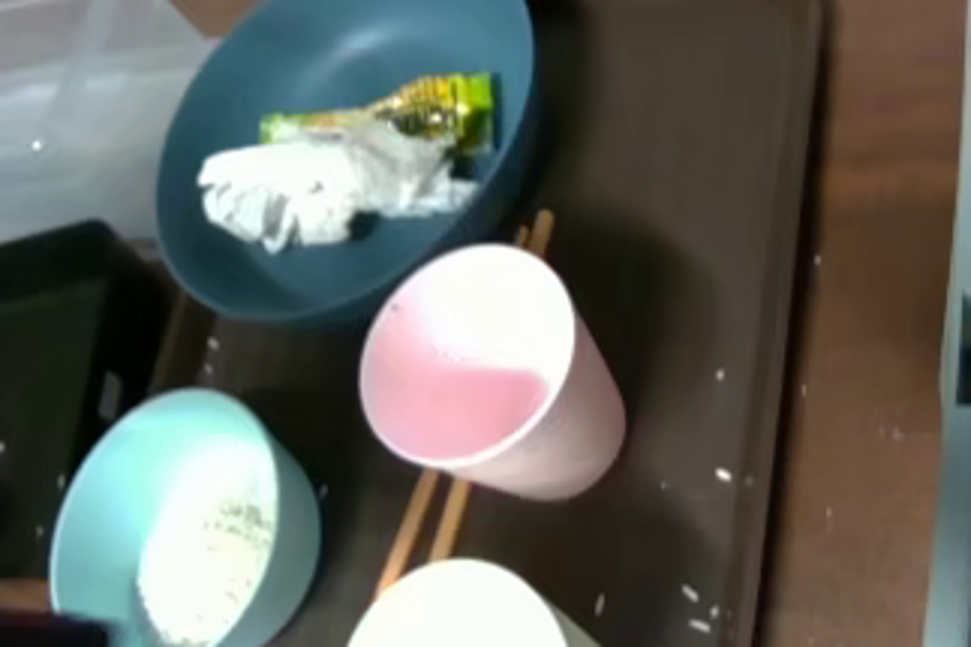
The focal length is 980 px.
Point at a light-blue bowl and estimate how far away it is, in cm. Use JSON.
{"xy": [190, 422], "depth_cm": 42.0}
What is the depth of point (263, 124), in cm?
49.7
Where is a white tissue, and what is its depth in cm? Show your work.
Pixel: (290, 188)
Edges: (323, 131), (348, 237)
Span in pixels = √((348 - 323)² + (237 - 131)²) = 109 px
Actual span ≈ 4.9 cm
Depth = focal length · actual span / span in pixels = 980 · 4.9 / 109 = 44.1 cm
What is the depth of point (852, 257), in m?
0.362
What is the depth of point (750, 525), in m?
0.339
